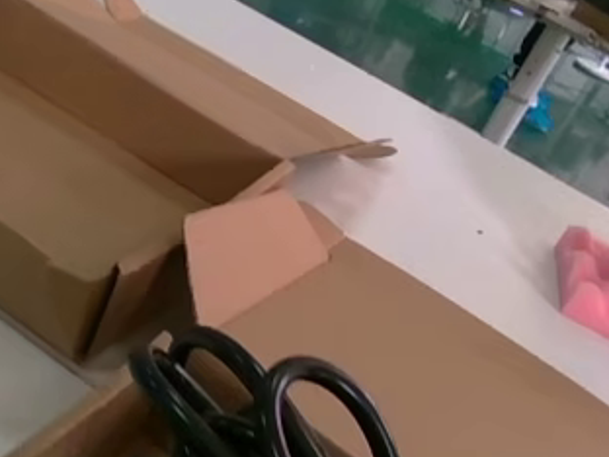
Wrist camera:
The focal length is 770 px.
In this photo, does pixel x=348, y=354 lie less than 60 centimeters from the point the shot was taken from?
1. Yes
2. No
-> 1
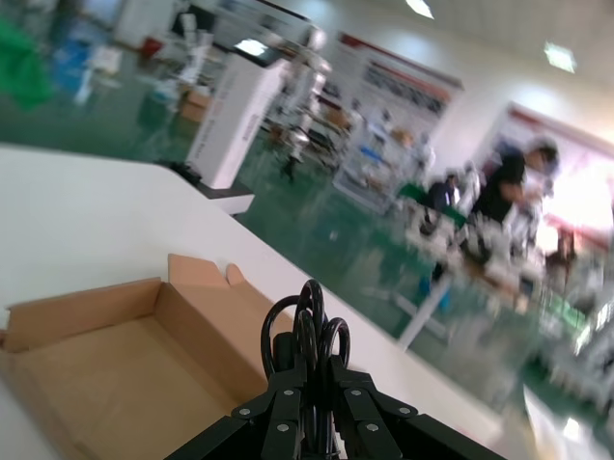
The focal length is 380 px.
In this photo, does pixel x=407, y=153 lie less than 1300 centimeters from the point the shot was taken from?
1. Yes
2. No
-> 1
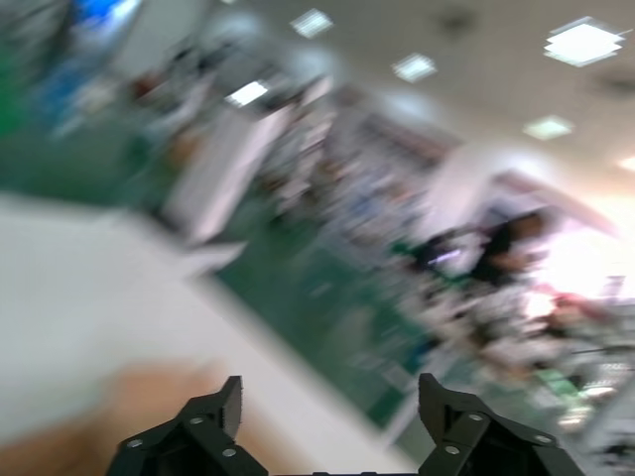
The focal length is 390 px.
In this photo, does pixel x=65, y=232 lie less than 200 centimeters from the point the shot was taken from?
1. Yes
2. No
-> 1
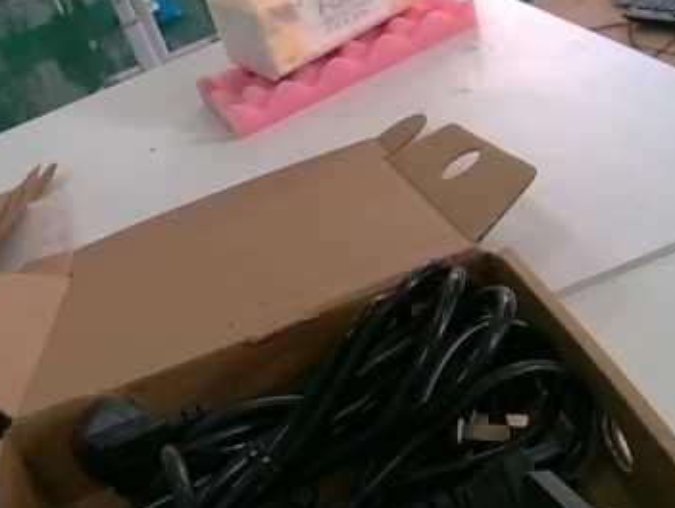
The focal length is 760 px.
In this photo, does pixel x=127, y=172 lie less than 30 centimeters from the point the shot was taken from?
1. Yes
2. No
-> 2
